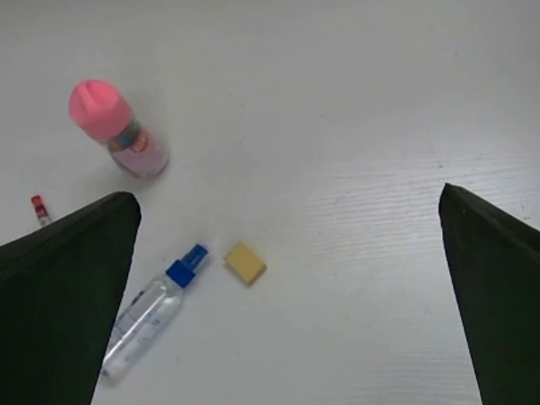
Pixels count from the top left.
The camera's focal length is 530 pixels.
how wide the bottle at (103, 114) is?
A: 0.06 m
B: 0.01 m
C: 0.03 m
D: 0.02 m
C: 0.03 m
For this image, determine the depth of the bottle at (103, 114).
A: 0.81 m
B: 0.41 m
B: 0.41 m
